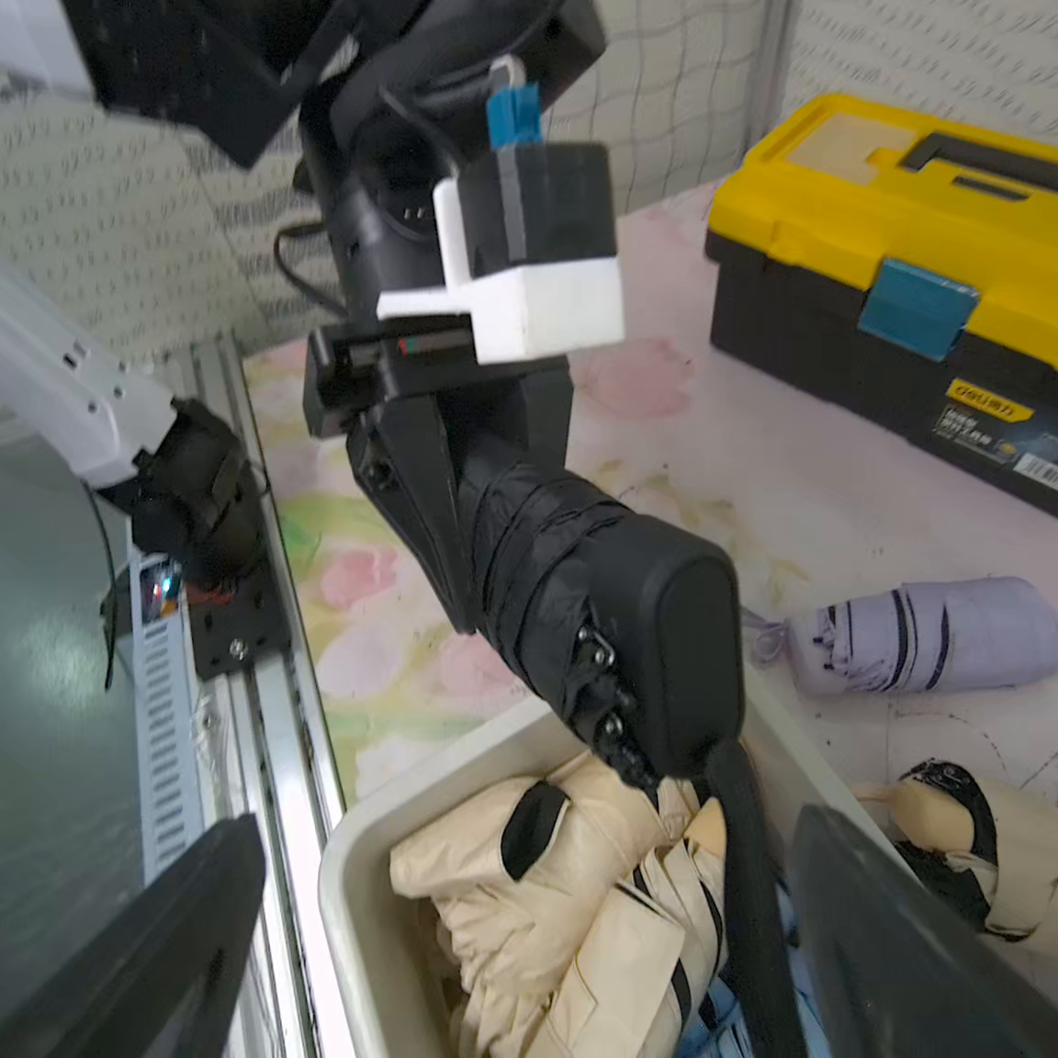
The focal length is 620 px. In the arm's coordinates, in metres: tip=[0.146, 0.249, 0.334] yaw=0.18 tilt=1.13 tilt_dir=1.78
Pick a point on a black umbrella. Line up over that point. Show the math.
Black umbrella: pixel (562, 576)
Going straight down, the gripper lands at: (555, 959)
Gap right in the image ≈ 0.008 m
Gap up in the image ≈ 0.061 m
Image right, in the arm's axes = (cos(yaw), sin(yaw)) = (cos(0.18), sin(0.18)) = (0.984, 0.179)
Image up, in the arm's axes = (-sin(yaw), cos(yaw)) = (-0.179, 0.984)
Move = gap right × image right + gap up × image up = 0.008 × (0.984, 0.179) + 0.061 × (-0.179, 0.984) = (-0.003, 0.061) m
Goal = tip + move = (0.146, 0.249) + (-0.003, 0.061) = (0.143, 0.310) m
Length of the move = √((-0.003)² + 0.061²) = 0.061 m
Lined up before the move (within 0.02 m)? 0.061 ≥ 0.02, so no
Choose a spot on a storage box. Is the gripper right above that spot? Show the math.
Storage box: pixel (358, 855)
Going straight down, the gripper lands at: (555, 959)
Gap right in the image ≈ -0.084 m
Gap up in the image ≈ 0.032 m
Image right, in the arm's axes = (cos(yaw), sin(yaw)) = (cos(0.18), sin(0.18)) = (0.984, 0.179)
Image up, in the arm's axes = (-sin(yaw), cos(yaw)) = (-0.179, 0.984)
Move = gap right × image right + gap up × image up = -0.084 × (0.984, 0.179) + 0.032 × (-0.179, 0.984) = (-0.088, 0.016) m
Goal = tip + move = (0.146, 0.249) + (-0.088, 0.016) = (0.058, 0.265) m
Length of the move = √((-0.088)² + 0.016²) = 0.089 m
Lined up (within 0.02 m)? 0.089 ≥ 0.02, so no
